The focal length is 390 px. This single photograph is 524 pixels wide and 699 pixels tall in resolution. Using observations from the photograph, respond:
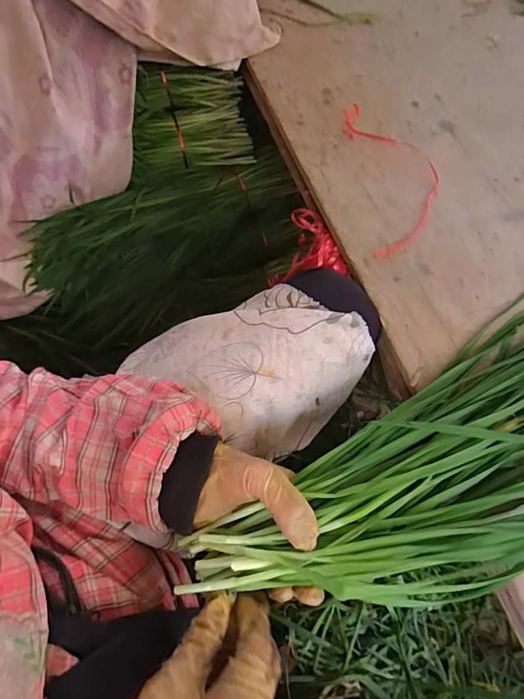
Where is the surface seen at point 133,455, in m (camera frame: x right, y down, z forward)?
(-0.086, 0.071, 0.263)

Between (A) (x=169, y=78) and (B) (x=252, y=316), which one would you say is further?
(A) (x=169, y=78)

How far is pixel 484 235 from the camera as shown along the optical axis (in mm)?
430

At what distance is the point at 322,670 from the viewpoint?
0.42 m

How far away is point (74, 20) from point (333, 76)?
13.26 inches

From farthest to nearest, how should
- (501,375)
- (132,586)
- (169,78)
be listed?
(169,78) → (501,375) → (132,586)

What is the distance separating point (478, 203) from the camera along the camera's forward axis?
0.45m

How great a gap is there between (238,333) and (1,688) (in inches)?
10.03

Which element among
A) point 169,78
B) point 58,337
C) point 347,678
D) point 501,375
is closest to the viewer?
point 501,375

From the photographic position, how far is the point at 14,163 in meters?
0.53

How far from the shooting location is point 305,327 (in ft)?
1.09

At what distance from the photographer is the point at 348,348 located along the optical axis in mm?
346

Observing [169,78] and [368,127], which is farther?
[169,78]

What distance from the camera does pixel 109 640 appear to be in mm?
263

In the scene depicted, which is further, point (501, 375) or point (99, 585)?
point (501, 375)

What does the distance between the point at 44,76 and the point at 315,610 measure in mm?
703

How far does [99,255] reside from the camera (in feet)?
2.04

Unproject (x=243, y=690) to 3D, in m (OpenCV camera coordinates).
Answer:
(-0.010, 0.182, 0.212)

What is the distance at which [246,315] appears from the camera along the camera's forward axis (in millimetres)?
345

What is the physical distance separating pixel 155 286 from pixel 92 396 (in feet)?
1.23

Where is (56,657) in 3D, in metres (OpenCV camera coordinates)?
(-0.128, 0.192, 0.247)

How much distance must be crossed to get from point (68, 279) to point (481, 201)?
0.58 meters

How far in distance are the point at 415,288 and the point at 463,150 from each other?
0.23m
